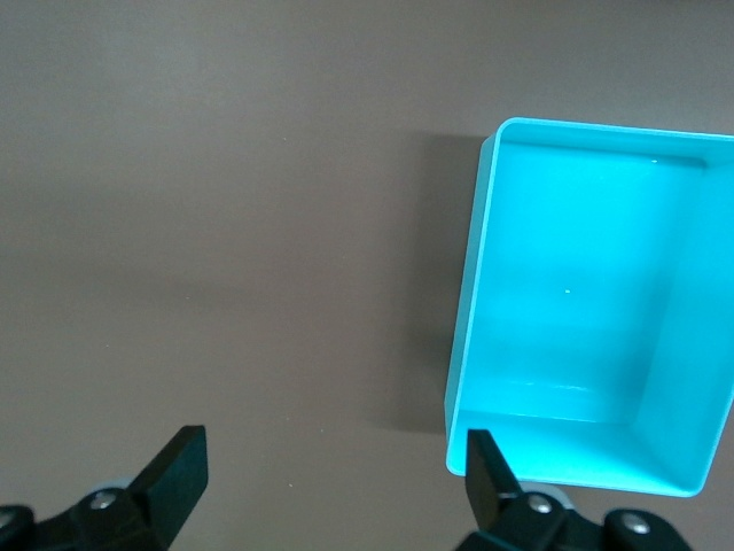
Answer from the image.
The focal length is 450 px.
Give the depth of pixel column 158, row 131 relative to the camera. Measure in cm. Number only. -> 44.0
Give the depth of pixel column 407, row 109 relative to the camera. Measure in cm. Number only. -> 42.6
Give the depth of pixel column 655, row 392 relative to the camera. Measure in cm. Number only. -> 47.2
Give the depth of pixel column 193, row 439 relative to the camera. Measure in cm. Number only. -> 13.8
Give the depth of pixel column 372, row 313 relative to the camera. Measure in cm. Number only. -> 48.2
Give the depth of pixel column 145, row 207 relative to the camera. Measure in cm. Number only. -> 46.2
For this image, determine the depth of pixel column 318, row 148. Measure in cm. Number only. -> 43.9
Estimate the true distance between pixel column 655, row 392 and pixel column 372, row 313. Measure in cm. Number only. -> 31.5
